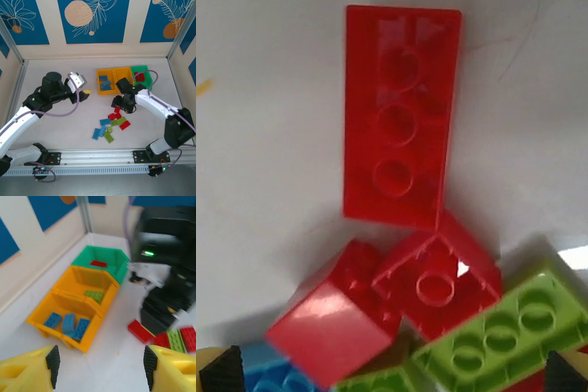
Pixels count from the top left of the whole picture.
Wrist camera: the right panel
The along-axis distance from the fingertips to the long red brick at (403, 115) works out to 61 millimetres.
